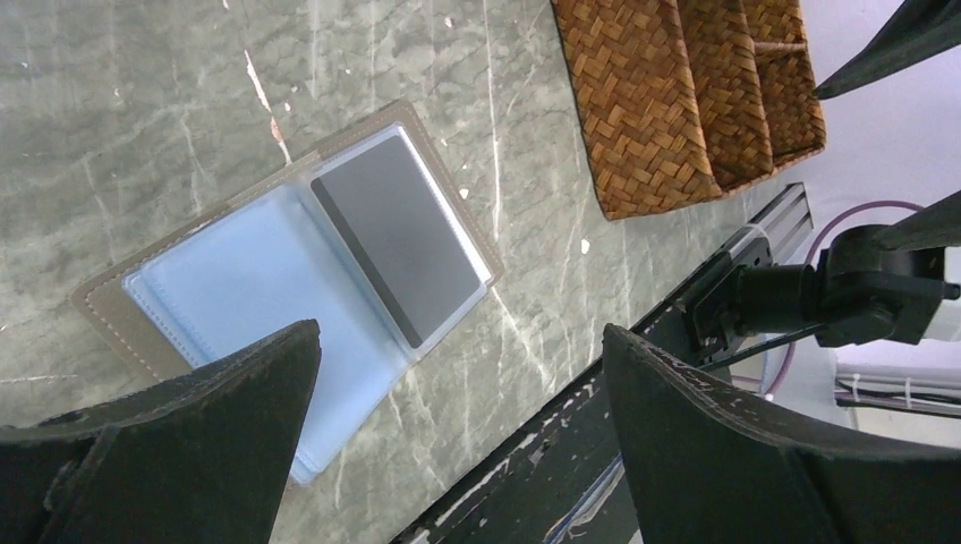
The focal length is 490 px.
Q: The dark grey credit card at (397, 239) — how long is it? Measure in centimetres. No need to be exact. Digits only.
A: 8
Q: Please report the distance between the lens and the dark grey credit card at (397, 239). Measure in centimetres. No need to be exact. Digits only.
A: 22
